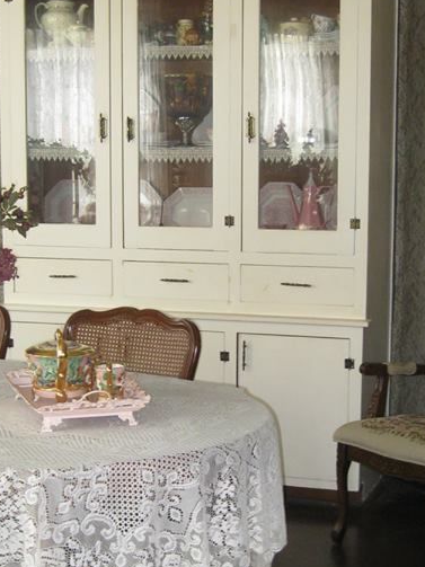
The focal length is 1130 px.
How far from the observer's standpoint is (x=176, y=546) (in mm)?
2335

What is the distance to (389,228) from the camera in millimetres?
4668

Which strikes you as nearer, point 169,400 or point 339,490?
point 169,400

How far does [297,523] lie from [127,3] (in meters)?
2.12

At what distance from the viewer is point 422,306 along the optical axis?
4.62 metres

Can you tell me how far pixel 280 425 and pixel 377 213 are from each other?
910 millimetres

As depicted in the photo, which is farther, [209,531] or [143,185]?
[143,185]

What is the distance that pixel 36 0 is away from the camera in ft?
15.3

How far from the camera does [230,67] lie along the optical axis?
441 centimetres

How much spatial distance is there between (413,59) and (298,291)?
1.09m

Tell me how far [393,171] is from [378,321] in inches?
25.1

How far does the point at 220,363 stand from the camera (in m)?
4.43

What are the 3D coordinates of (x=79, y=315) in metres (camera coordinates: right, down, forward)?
(-0.40, 0.10, 3.41)

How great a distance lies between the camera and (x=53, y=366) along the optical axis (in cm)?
263

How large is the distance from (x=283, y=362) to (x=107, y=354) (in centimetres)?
115

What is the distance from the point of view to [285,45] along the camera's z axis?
438cm

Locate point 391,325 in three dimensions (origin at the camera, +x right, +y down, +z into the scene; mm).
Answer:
(751, 175, 4729)

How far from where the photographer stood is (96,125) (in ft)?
15.0

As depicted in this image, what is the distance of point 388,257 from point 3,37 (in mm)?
1807

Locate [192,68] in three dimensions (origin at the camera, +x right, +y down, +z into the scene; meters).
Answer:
(-0.08, -0.84, 4.51)
